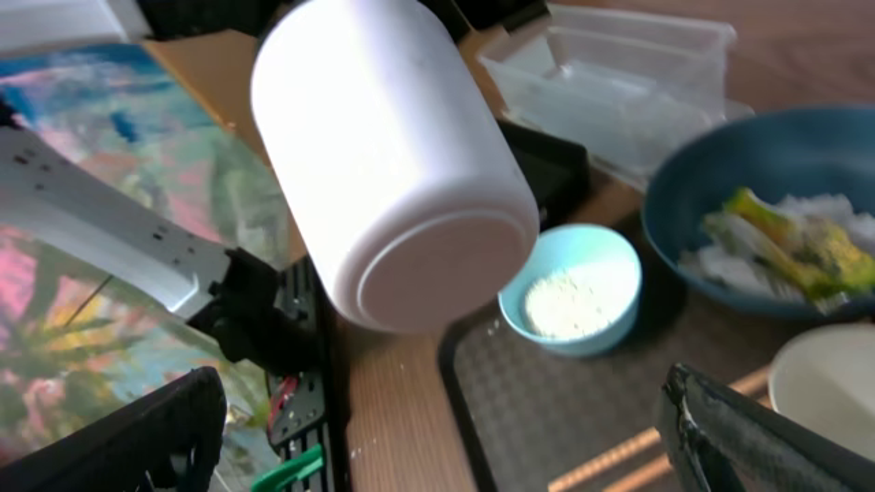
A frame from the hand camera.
left or right to line up w/ the bowl at (572, 245)?
Options: right | left
right
If the end effector travels 100 mm straight along where it's pointed, does it stop short of the bowl at (572, 245)?
Options: No | Yes
Yes
